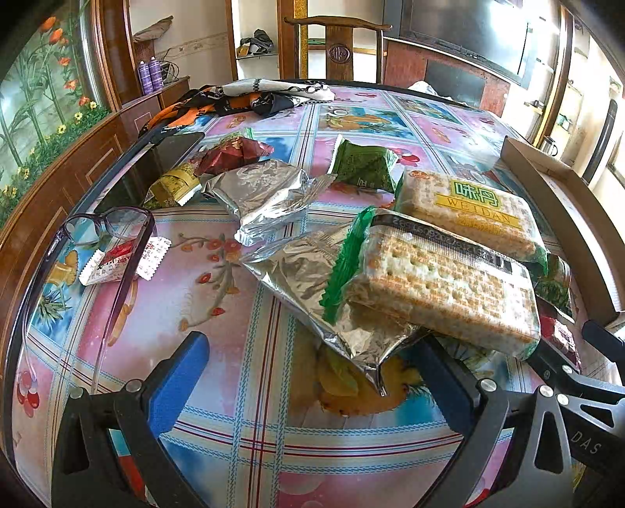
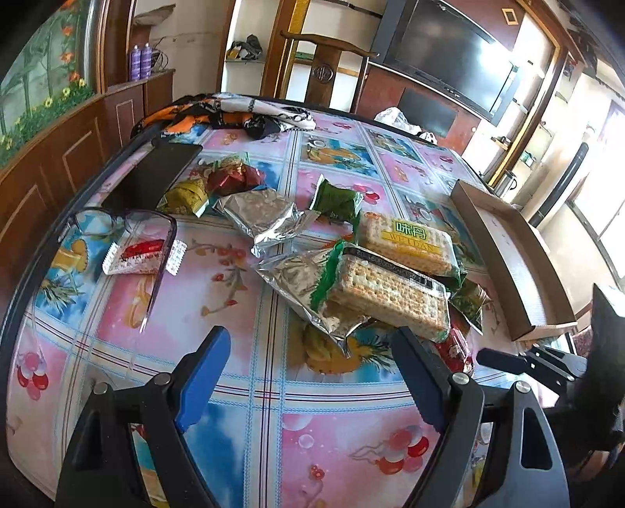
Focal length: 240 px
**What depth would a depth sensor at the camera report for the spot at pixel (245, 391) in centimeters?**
13.7 centimeters

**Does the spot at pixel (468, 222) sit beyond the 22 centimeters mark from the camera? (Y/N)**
Y

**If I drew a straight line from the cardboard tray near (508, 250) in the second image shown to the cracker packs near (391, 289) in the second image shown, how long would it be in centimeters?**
34.7 centimeters

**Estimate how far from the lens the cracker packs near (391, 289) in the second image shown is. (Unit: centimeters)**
16.3 centimeters

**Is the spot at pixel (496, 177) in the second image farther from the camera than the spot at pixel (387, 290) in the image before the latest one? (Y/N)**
Y

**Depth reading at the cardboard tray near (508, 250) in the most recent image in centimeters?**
32.9 centimeters

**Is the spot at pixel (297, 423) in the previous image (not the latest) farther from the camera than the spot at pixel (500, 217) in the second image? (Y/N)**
N

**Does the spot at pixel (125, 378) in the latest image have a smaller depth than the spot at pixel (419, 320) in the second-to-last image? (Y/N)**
N

